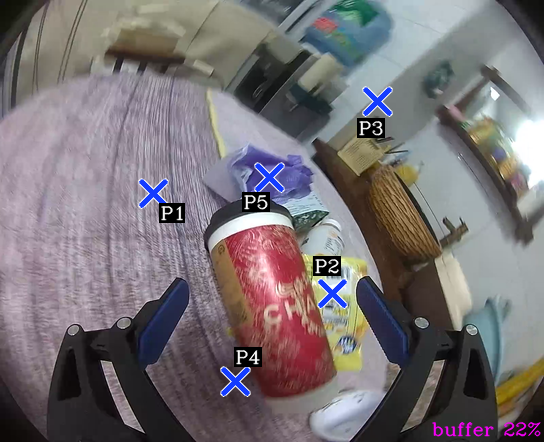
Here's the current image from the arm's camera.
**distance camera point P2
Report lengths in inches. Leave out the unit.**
7.8

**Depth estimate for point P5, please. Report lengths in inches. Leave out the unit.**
8.9

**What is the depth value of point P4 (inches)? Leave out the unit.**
5.9

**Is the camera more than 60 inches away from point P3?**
nope

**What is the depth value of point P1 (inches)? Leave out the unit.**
8.2

